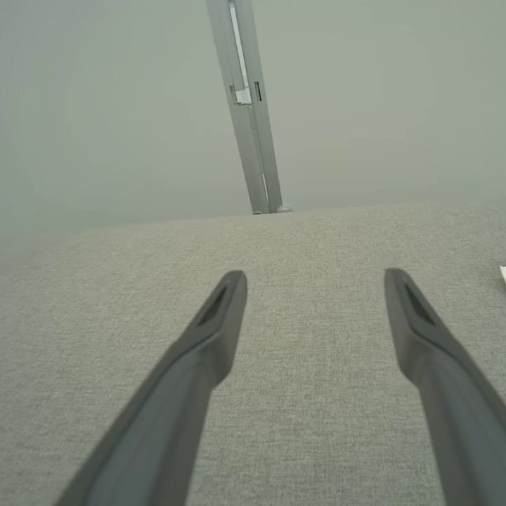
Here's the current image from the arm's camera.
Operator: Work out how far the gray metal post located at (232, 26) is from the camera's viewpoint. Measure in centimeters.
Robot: 61.4 centimetres.
